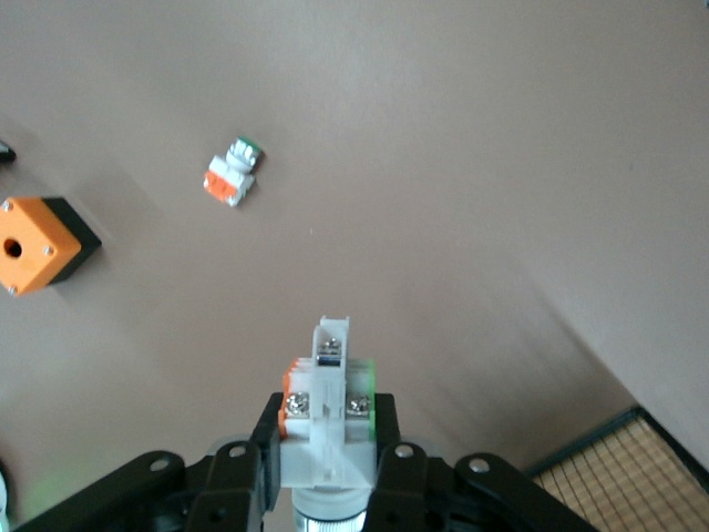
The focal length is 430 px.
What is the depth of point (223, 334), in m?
0.488
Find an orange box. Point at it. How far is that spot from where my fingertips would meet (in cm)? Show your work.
Where the fingertips would meet: at (331, 433), depth ~ 16.4 cm
Orange box: at (39, 243), depth ~ 42.4 cm
Forward = object depth - fingertip depth = 42.4 - 16.4 = 26.0 cm
Right of the fingertips ~ -30.7 cm
Down from the fingertips ~ -9.0 cm
Straight-line distance = sqrt(forward**2 + right**2 + down**2) = sqrt(26.0**2 + (-30.7)**2 + (-9.0)**2) = 41.2 cm
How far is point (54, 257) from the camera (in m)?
0.428
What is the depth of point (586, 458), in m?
0.441
